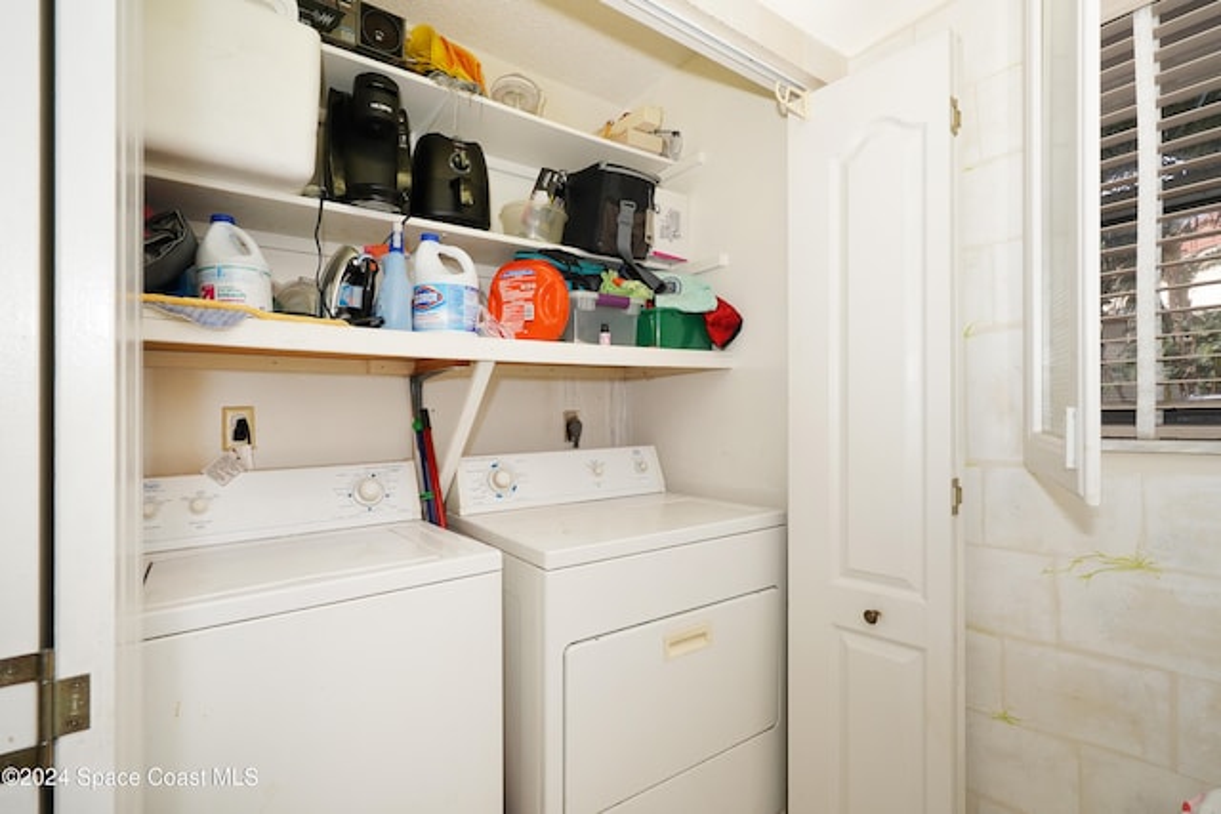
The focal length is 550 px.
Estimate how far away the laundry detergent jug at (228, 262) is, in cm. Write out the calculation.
Edges: (229, 215), (229, 303)
Real size ≈ 20.7 cm
Size in pixels = 303 - 215 = 88 px
Depth = focal length · real size / size in pixels = 550 · 20.7 / 88 = 129.4 cm
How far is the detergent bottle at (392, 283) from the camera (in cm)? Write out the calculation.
Edges: (394, 222), (396, 330)
Real size ≈ 29.5 cm
Size in pixels = √((396 - 394)² + (330 - 222)²) = 108 px
Depth = focal length · real size / size in pixels = 550 · 29.5 / 108 = 150.2 cm
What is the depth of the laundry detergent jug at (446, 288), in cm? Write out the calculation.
Edges: (433, 233), (433, 331)
Real size ≈ 27.2 cm
Size in pixels = 331 - 233 = 98 px
Depth = focal length · real size / size in pixels = 550 · 27.2 / 98 = 152.7 cm
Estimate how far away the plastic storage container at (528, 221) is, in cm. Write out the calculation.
Edges: (498, 214), (565, 226)
Real size ≈ 25.2 cm
Size in pixels = √((565 - 498)² + (226 - 214)²) = 68 px
Depth = focal length · real size / size in pixels = 550 · 25.2 / 68 = 203.8 cm
